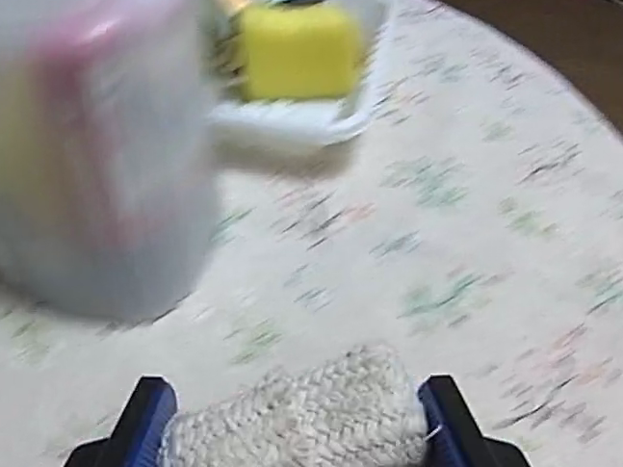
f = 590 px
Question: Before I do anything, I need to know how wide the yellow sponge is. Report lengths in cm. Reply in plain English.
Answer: Maybe 7.0 centimetres.

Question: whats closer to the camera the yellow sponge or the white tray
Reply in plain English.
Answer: I'd say the white tray.

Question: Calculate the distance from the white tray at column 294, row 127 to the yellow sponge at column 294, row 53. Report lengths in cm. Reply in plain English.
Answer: Around 6.8 centimetres, point to point.

